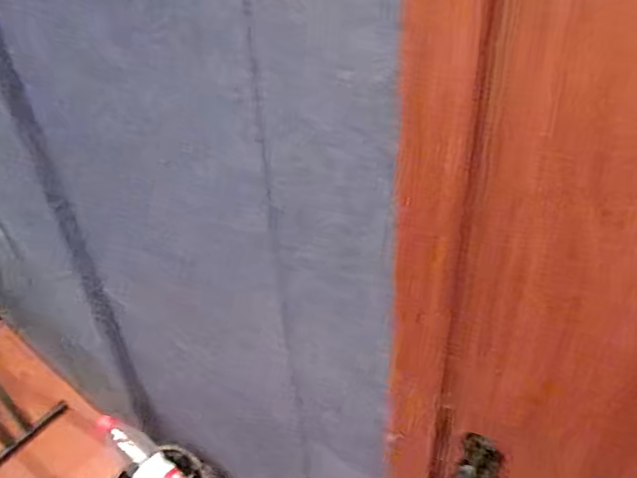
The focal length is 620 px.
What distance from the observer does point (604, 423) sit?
0.591 metres

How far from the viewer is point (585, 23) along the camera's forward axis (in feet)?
1.352

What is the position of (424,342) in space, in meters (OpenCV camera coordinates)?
(0.112, 0.111, 0.662)

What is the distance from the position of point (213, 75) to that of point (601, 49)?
1.407 feet

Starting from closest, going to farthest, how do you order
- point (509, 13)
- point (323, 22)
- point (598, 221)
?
1. point (509, 13)
2. point (598, 221)
3. point (323, 22)

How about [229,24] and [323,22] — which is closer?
[323,22]

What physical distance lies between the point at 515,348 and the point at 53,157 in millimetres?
923

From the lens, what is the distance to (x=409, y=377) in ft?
2.304

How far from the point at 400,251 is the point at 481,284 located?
0.083 meters

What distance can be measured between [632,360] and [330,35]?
1.219ft

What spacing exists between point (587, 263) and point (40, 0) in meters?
0.761

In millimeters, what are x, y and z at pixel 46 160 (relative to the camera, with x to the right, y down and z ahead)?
(-521, -150, 1160)

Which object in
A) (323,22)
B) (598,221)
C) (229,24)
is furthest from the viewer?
(229,24)

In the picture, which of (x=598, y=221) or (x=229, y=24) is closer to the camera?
(x=598, y=221)

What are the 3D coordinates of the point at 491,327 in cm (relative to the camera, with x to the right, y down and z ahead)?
(16.7, 8.6, 60.6)

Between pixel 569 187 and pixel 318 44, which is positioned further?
pixel 318 44

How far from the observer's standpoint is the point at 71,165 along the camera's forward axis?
116.9 cm

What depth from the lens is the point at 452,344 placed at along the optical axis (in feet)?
2.122

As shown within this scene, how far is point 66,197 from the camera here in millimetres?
1231

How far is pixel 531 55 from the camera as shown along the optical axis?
0.444 m

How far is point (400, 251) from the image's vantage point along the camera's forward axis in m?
0.610

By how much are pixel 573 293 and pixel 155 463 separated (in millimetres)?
1201

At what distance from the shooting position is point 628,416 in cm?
57.1
